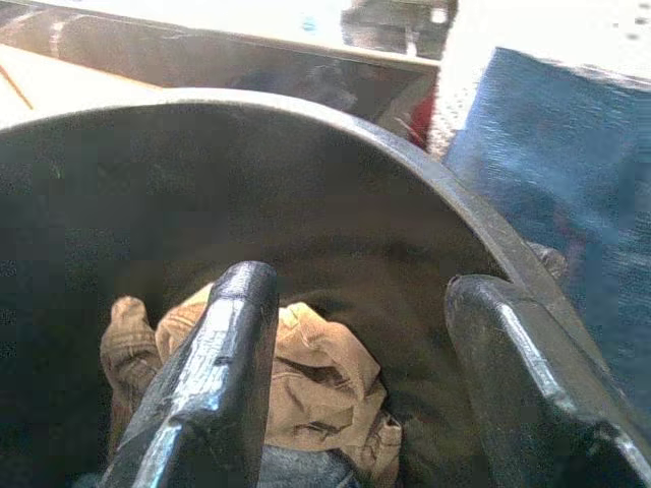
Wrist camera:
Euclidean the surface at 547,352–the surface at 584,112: 15.8 cm
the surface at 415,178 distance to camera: 13.8 cm
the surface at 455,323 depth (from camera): 10.6 cm
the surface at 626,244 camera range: 19.6 cm
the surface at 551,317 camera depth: 7.2 cm
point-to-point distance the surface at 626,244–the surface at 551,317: 16.1 cm
